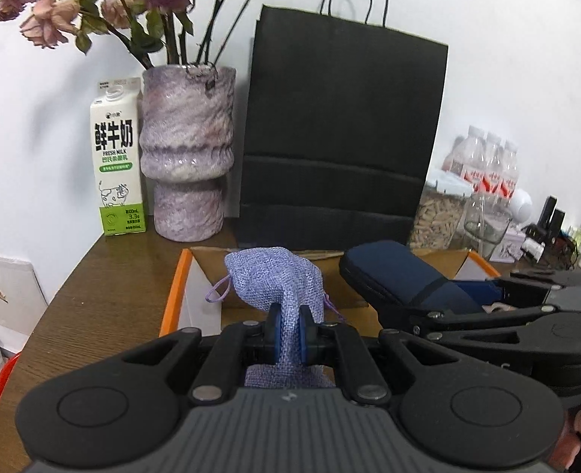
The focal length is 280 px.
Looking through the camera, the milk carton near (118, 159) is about 33.3 cm away.
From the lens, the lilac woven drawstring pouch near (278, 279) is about 15.7 cm away.
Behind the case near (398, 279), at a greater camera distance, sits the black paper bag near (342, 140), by 16.9 cm.
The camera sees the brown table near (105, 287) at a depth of 28.1 cm.
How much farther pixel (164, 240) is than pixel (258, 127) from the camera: 6.0 cm.
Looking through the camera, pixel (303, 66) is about 29.8 cm away.
